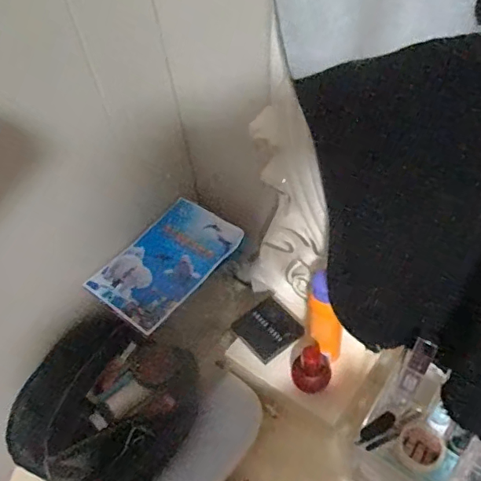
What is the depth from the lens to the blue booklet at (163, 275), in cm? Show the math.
Opposite edges: (113, 312), (214, 214)
Actual size across the line of sight ≈ 20.2 cm
Size in the image = sqrt((214 - 113)^2 + (312 - 214)^2) = 141 px
Focal length ≈ 510 px
Distance from the camera = focal length * actual size / size in the image = 510 * 20.2 / 141 = 73.1 cm
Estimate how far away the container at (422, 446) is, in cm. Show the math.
Opposite edges: (401, 431), (437, 467)
Actual size across the line of sight ≈ 5.8 cm
Size in the image = sqrt((437 - 401)^2 + (467 - 431)^2) = 51 px
Distance from the camera = focal length * actual size / size in the image = 510 * 5.8 / 51 = 58.0 cm
